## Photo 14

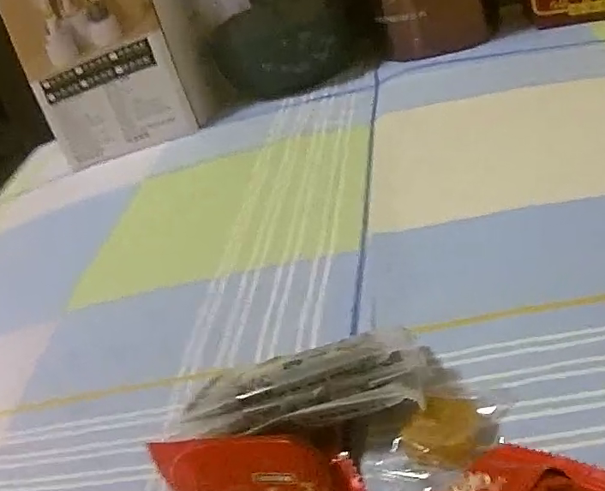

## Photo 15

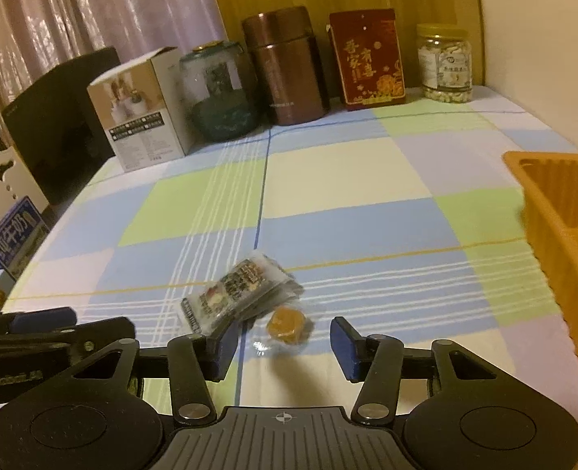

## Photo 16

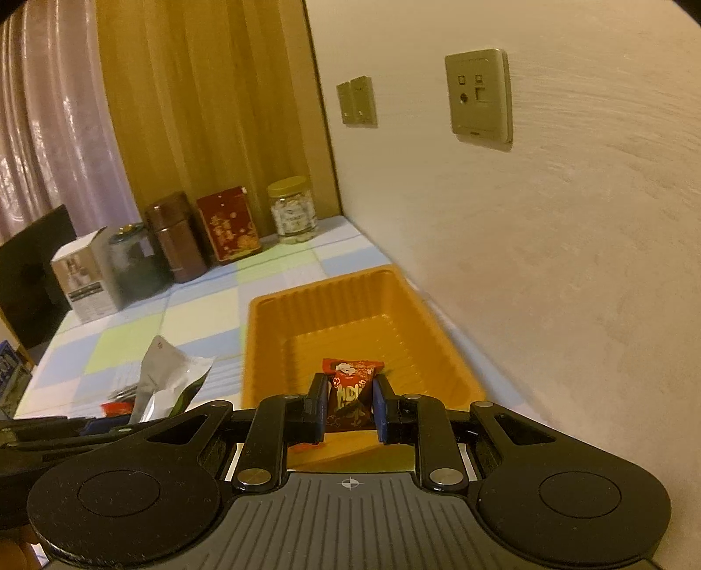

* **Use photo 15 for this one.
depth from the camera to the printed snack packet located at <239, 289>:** 0.21 m
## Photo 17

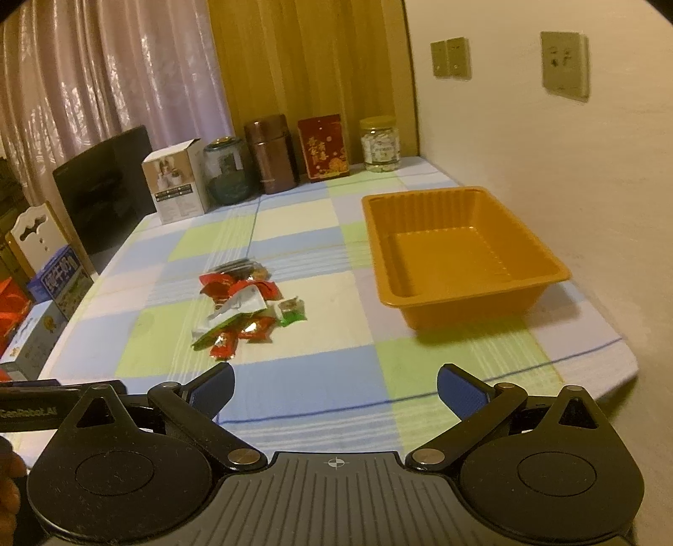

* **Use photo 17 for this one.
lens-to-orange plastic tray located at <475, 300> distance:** 0.29 m
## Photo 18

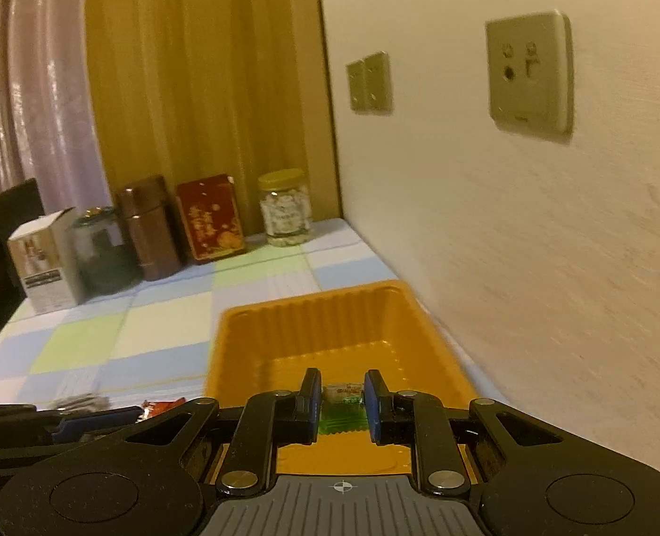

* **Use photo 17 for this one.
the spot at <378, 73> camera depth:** 0.69 m
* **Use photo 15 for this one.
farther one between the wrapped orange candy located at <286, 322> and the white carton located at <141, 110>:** the white carton
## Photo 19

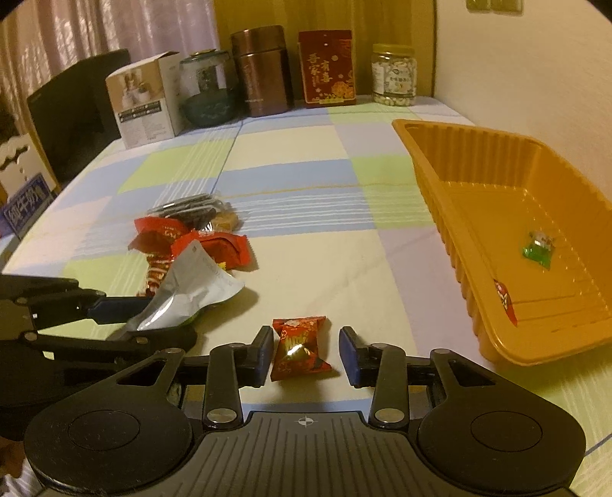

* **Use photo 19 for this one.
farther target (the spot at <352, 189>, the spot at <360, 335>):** the spot at <352, 189>
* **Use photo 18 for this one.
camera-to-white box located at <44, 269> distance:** 0.55 m
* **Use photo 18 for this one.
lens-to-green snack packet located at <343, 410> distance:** 0.12 m
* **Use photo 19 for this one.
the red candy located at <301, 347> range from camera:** 0.14 m
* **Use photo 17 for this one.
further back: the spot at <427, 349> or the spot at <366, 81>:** the spot at <366, 81>
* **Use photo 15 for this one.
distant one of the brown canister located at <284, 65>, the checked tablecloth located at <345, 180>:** the brown canister
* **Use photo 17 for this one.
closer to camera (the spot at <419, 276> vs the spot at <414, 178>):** the spot at <419, 276>
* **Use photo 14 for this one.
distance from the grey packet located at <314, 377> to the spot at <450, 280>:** 0.09 m
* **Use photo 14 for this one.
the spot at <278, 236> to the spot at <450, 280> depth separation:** 0.08 m
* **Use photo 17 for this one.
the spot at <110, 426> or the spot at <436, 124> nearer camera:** the spot at <110, 426>
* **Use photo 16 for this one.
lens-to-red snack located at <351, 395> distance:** 0.13 m
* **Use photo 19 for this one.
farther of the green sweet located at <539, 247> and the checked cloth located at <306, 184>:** the checked cloth
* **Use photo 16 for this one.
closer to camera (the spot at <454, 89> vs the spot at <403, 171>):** the spot at <454, 89>
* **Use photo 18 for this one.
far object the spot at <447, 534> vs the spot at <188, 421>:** the spot at <188, 421>
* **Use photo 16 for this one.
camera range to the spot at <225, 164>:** 0.69 m
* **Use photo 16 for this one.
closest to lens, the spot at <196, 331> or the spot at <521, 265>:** the spot at <521, 265>
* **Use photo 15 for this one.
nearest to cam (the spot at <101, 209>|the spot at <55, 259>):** the spot at <55, 259>
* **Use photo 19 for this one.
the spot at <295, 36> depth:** 0.48 m
